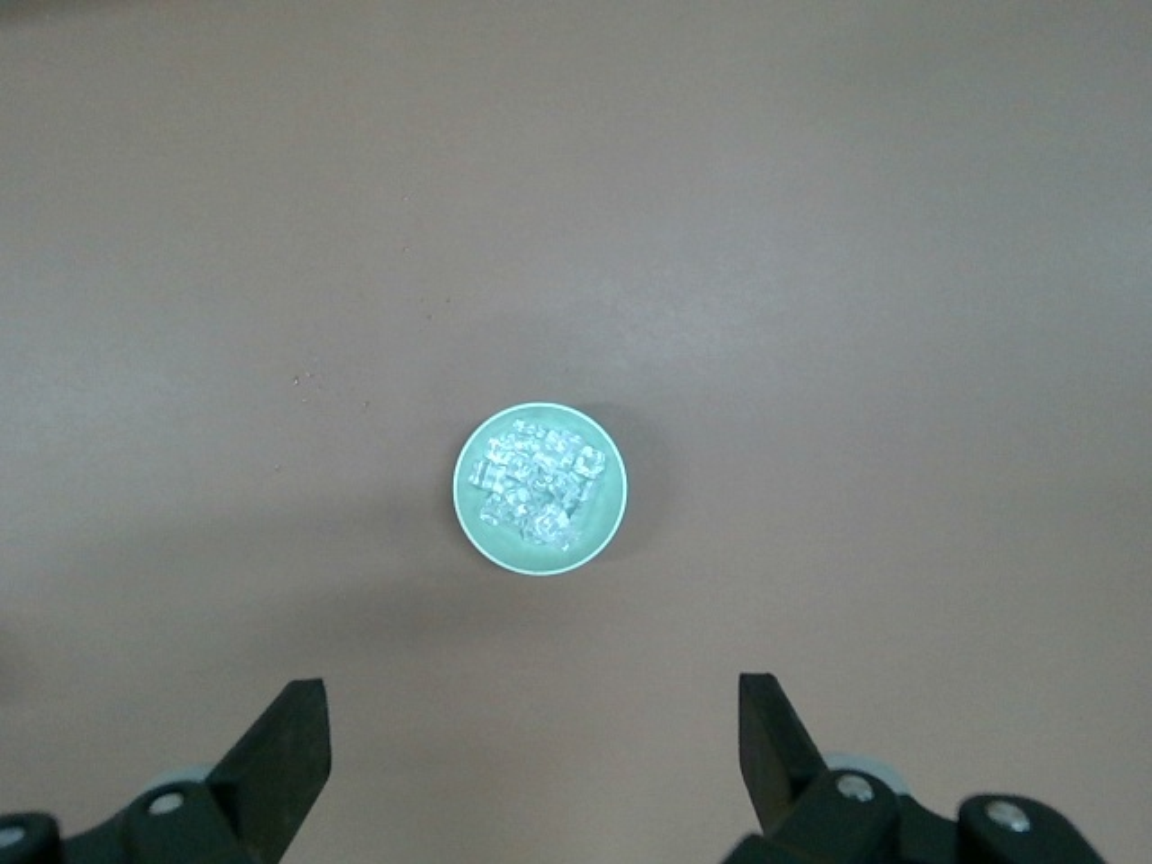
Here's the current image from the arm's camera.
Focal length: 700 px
**Grasp planning: width of the bowl (cm)?**
approx. 13.8 cm

**From the camera, how far is the bowl (cm)?**
approx. 55.7 cm

